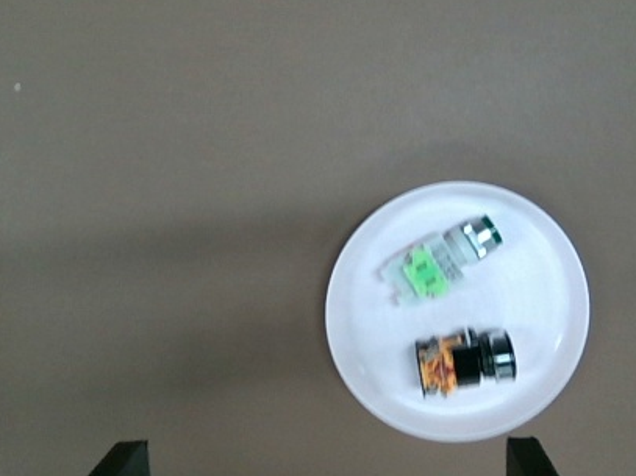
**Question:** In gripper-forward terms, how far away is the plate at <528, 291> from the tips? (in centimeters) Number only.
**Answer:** 27.2

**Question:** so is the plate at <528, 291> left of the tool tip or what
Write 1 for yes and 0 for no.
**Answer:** 0

